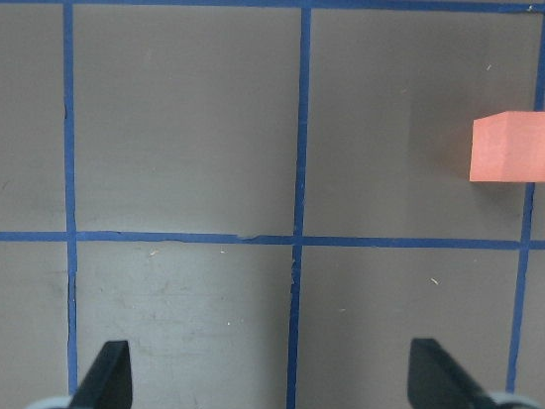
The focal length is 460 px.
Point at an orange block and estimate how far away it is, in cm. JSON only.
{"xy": [508, 139], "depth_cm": 41.7}
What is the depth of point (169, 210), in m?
0.484
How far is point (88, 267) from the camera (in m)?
0.492
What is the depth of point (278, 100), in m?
0.471
